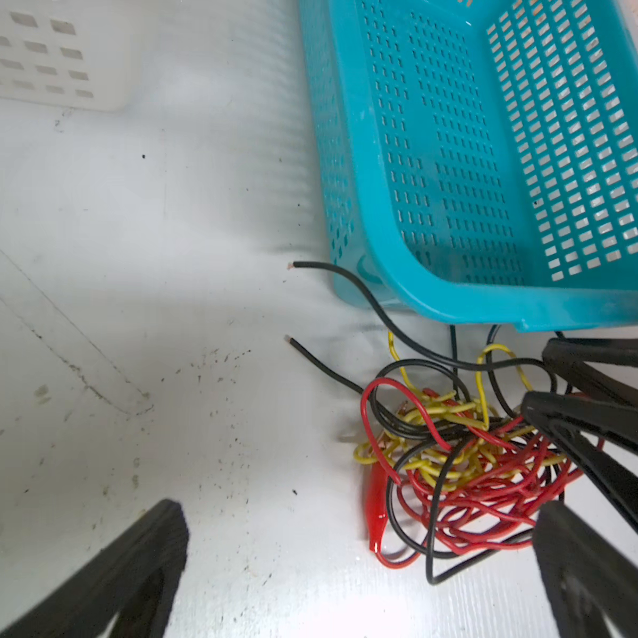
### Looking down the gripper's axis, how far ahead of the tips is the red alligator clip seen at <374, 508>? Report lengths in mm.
Approx. 68 millimeters.

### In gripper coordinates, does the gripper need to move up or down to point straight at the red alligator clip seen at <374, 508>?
Down.

